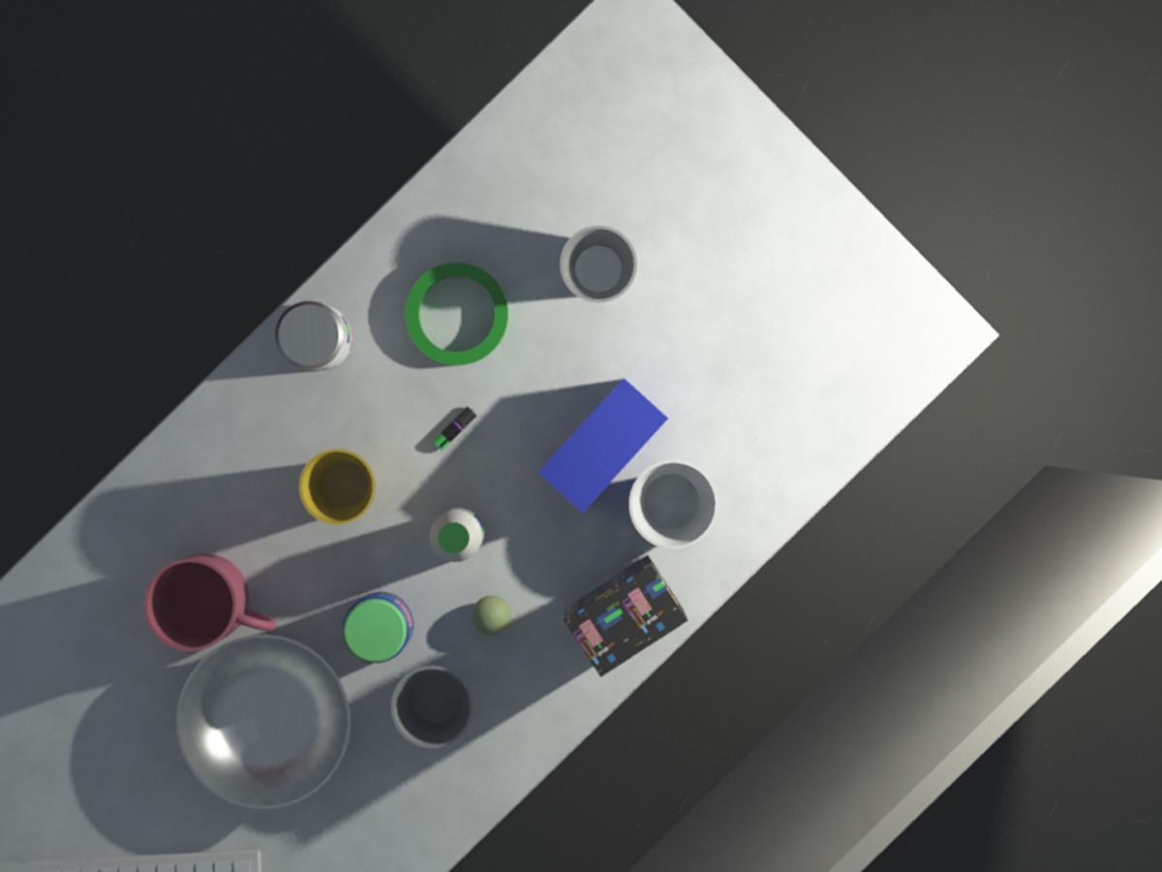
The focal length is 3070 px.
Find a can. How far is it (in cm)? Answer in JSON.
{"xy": [313, 335], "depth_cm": 294.5}
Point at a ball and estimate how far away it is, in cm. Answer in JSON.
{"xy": [491, 615], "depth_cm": 302.9}
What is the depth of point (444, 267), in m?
3.041
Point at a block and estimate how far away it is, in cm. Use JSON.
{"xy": [603, 445], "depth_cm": 297.6}
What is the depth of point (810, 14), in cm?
379.6
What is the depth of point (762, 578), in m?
3.803
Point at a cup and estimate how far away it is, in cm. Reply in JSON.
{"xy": [598, 264], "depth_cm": 306.1}
